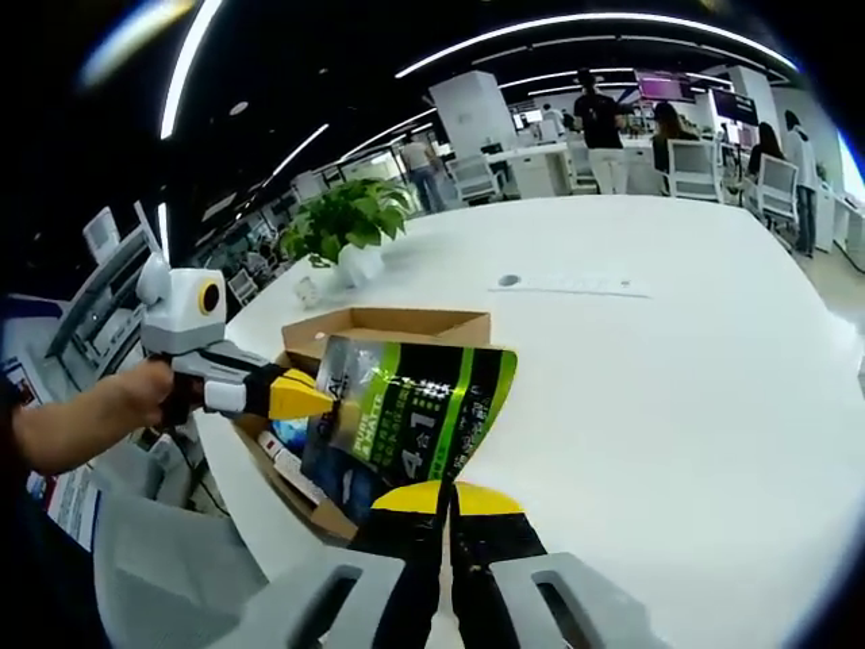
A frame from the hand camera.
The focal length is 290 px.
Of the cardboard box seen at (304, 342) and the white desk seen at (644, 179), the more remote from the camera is the white desk.
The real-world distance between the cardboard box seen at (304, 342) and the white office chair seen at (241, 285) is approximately 193.5 in.
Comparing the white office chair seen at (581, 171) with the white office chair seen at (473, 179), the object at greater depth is the white office chair seen at (473, 179).
